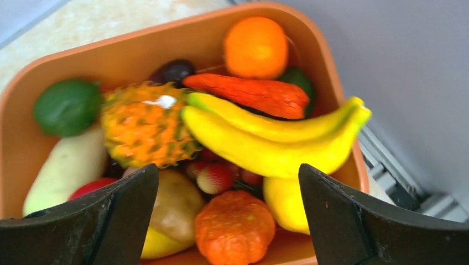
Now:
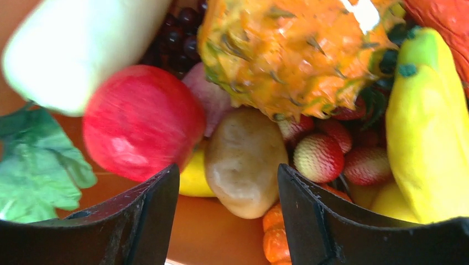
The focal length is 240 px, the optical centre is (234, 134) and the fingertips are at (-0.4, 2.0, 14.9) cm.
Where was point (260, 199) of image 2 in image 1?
[182, 215]
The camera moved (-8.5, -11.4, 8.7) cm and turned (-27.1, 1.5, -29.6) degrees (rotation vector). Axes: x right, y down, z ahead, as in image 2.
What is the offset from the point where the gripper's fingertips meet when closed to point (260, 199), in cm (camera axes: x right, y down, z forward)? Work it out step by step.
Same point in image 1: (182, 215)
Lens distortion: small
With the camera's turn undone = (182, 215) rotated by (27.1, -1.5, 29.6) degrees = (172, 66)
Disparity in y = 66 − 199 = -133 px
Pixels from centre = 66 − 134 = -68 px
Depth = (focal length × move down − pixels from centre × move ahead) / disparity = (240 × (-11.4) − (-68) × 8.7) / (-133) = (-2736 − (-591.6)) / (-133) = -2144.4 / (-133) = 16.1 cm
Right of the camera = (x − centre x) × depth / focal length = (260 − 234) × 16.1 / 240 = 1.7 cm
Down from the camera = (y − centre y) × depth / focal length = (199 − 134) × 16.1 / 240 = 4.4 cm
From the fingertips = (right, down, depth) − fingertips = (1.7, 4.4, 16.1) − (-0.4, 2.0, 14.9) = (2.1, 2.4, 1.2) cm
Between the fingers? no
